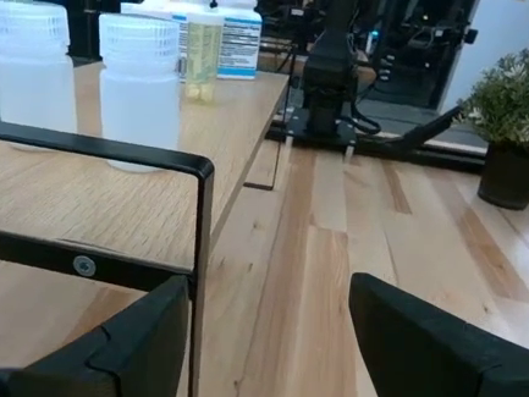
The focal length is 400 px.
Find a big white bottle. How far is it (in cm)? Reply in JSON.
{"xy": [139, 38], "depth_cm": 14.8}
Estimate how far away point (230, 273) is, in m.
0.365
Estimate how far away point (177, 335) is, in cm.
9.1
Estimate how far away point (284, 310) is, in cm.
32.8
